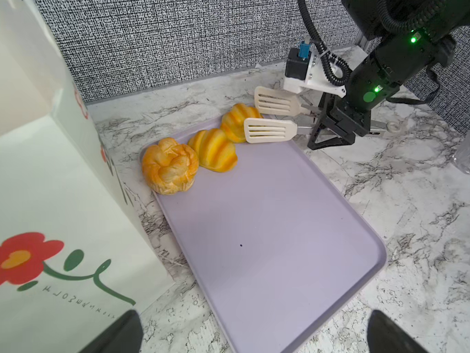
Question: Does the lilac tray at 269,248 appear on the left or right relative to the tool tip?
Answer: right

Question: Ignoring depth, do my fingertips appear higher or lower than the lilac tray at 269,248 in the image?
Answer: lower

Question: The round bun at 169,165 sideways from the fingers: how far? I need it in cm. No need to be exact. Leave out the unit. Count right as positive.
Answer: -12

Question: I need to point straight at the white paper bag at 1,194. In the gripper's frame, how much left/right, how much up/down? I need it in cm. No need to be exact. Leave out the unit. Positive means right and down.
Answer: [-10, -4]

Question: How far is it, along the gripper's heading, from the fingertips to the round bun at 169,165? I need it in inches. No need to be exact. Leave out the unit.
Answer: 10

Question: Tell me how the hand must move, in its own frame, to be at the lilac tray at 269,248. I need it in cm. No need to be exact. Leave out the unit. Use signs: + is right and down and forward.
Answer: [3, 14, 21]

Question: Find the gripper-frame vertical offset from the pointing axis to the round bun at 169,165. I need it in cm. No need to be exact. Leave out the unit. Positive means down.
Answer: 4

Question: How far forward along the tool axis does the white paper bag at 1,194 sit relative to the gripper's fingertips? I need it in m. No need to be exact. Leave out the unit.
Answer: 0.02

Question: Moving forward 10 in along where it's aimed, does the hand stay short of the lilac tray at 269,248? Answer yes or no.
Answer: no

